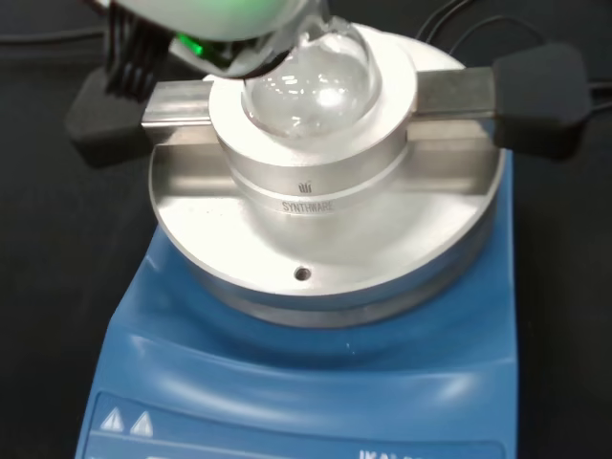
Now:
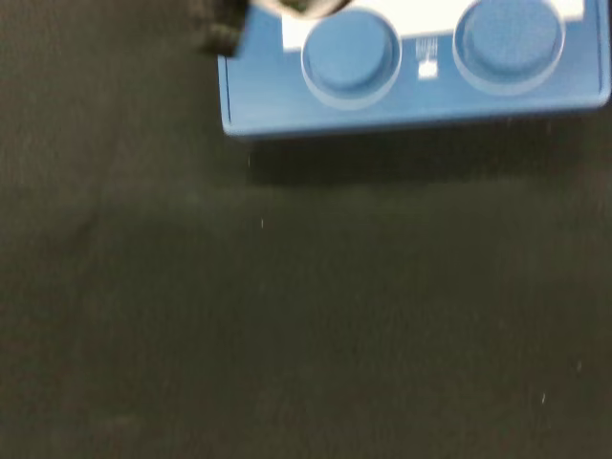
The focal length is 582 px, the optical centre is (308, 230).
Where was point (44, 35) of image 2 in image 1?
out of view
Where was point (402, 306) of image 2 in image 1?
out of view
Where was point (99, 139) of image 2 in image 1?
out of view
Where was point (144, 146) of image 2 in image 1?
out of view
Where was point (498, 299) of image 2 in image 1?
out of view
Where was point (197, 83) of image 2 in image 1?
out of view
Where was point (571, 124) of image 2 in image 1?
out of view
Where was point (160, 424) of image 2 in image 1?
out of view
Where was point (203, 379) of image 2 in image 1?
out of view
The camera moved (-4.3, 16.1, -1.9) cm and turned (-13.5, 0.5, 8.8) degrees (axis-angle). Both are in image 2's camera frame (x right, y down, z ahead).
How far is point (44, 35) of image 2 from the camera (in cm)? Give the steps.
Same point in image 1: out of view, so can't triangulate
Depth by eye ≈ 31.8 cm
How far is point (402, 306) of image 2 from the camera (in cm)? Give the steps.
Same point in image 1: out of view, so can't triangulate
Depth by eye ≈ 23.3 cm
